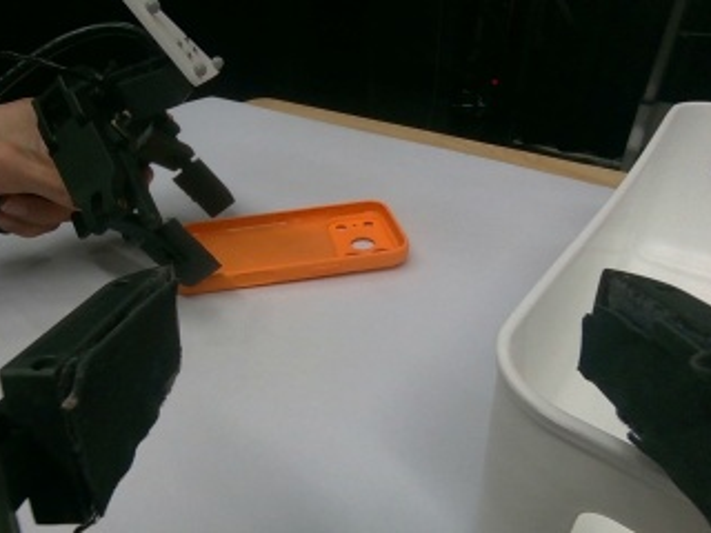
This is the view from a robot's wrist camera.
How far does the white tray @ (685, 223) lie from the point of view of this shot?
~30.2cm.
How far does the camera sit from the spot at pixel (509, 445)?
~11.1cm.
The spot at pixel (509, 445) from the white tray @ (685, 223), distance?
~26.2cm.
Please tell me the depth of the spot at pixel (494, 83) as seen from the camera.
~180.0cm.
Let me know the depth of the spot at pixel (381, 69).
~160.8cm.
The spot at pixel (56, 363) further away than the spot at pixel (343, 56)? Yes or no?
No.
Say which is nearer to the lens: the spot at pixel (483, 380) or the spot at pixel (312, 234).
The spot at pixel (483, 380).
